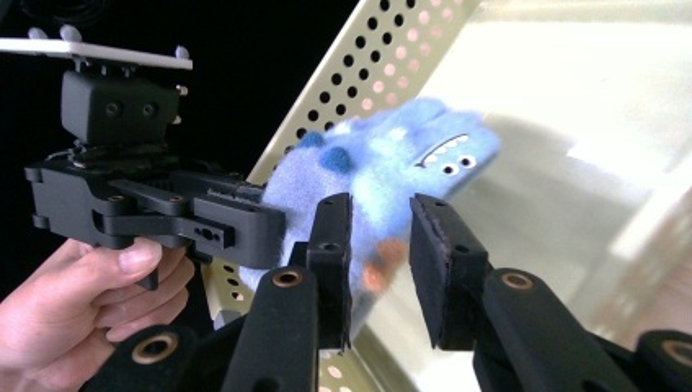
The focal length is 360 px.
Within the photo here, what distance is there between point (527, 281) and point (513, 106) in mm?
180

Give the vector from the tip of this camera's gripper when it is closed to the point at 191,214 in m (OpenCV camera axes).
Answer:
(-0.072, 0.001, 0.032)

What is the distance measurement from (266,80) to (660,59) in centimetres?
74.2

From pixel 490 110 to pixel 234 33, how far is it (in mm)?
709

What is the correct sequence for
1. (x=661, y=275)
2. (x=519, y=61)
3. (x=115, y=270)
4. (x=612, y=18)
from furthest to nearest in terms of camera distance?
1. (x=519, y=61)
2. (x=612, y=18)
3. (x=115, y=270)
4. (x=661, y=275)

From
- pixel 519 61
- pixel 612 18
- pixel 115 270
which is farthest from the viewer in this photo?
pixel 519 61

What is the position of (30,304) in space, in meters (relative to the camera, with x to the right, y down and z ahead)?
(-0.151, 0.052, 0.168)

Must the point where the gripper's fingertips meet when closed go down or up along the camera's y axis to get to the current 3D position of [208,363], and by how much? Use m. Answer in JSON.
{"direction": "down", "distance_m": 0.021}

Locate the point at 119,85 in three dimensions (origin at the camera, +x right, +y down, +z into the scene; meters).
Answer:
(-0.109, -0.053, 0.170)

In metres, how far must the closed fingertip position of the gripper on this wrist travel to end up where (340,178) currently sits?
0.032

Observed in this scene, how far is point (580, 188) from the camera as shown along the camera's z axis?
17.3 cm

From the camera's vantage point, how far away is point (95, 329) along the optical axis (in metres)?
0.192

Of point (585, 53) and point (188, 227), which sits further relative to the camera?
point (585, 53)

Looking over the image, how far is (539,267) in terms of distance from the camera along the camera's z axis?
0.172m

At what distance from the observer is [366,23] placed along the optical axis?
24.3 cm

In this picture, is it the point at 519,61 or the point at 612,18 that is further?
the point at 519,61

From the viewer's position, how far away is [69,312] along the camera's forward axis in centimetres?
16.9

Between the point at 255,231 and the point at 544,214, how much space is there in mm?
144

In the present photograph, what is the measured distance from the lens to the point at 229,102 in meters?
0.795

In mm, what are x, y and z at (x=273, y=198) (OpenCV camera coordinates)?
(-30, 1, 146)

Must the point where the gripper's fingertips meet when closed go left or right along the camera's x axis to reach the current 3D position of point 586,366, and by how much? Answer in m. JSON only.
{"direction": "right", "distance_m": 0.023}

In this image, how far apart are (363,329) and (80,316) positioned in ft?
0.516

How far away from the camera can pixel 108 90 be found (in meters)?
0.165

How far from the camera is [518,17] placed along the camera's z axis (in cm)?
24.2

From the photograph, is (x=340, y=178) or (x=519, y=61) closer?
(x=340, y=178)

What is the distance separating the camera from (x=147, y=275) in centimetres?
16.0

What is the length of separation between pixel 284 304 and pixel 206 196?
9.7 centimetres
